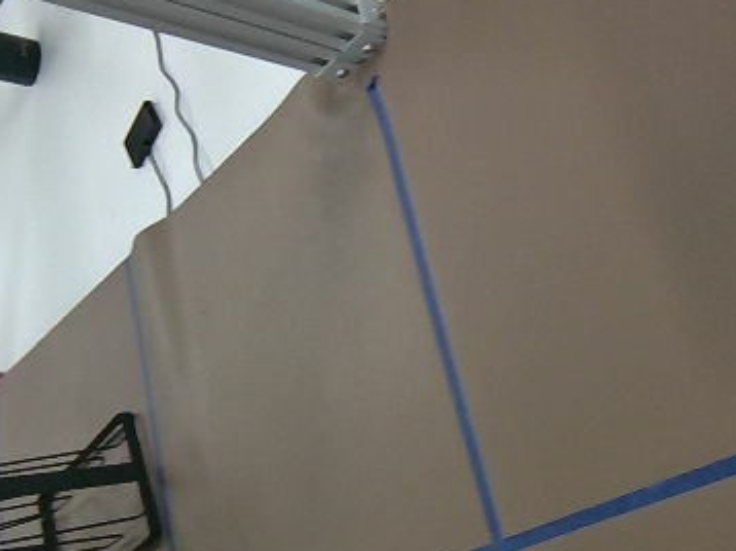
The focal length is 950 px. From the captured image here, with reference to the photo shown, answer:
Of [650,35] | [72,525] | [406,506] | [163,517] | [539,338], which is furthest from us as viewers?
[72,525]

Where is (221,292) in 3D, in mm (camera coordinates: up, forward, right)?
(-14, 776, -117)

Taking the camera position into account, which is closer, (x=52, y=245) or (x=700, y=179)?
(x=700, y=179)

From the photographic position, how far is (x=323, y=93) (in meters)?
0.71

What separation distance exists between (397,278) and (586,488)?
0.642 feet

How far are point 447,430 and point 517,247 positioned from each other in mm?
123

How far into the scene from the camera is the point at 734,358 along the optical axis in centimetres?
45.8

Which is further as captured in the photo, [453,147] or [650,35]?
[453,147]

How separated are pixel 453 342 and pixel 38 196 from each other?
81.1 centimetres

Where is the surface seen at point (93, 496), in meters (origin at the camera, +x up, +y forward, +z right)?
(-0.202, 0.884, -0.249)

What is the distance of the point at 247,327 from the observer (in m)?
0.75

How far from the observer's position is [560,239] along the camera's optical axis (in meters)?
0.54

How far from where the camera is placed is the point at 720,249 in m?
0.47

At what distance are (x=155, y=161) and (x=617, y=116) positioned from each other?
2.084ft

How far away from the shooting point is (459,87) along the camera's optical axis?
611 mm

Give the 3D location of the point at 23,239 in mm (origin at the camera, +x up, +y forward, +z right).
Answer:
(45, 1257, -437)

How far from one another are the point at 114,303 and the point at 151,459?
155mm

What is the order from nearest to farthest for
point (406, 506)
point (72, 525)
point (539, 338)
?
point (539, 338) < point (406, 506) < point (72, 525)

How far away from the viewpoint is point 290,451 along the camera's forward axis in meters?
0.69

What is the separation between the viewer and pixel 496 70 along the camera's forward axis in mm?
589

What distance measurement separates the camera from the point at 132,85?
1097 millimetres

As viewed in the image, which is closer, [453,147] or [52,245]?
[453,147]

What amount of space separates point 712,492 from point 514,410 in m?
0.13
